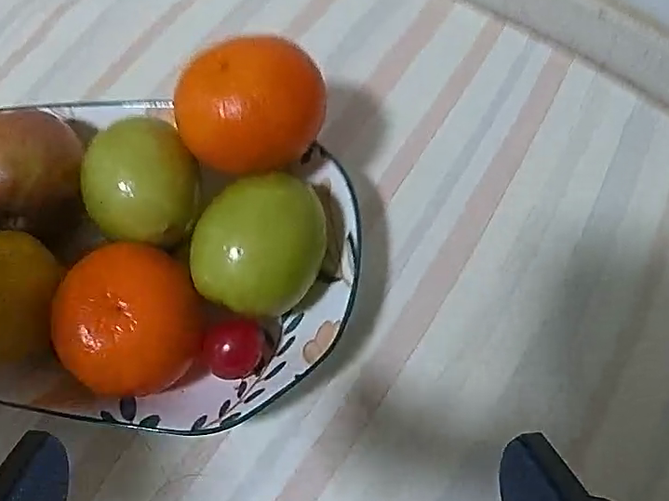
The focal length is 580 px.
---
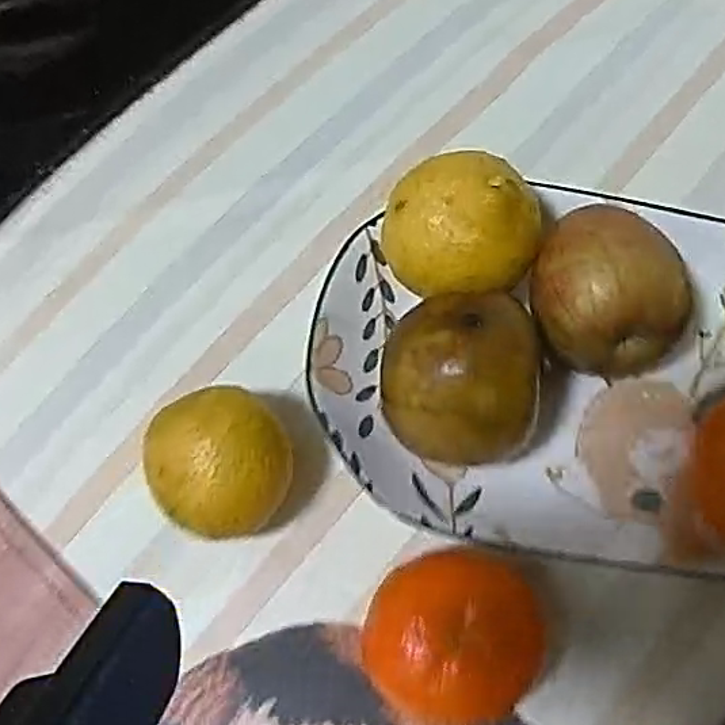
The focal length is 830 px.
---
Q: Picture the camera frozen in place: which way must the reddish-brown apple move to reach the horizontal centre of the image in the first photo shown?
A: right
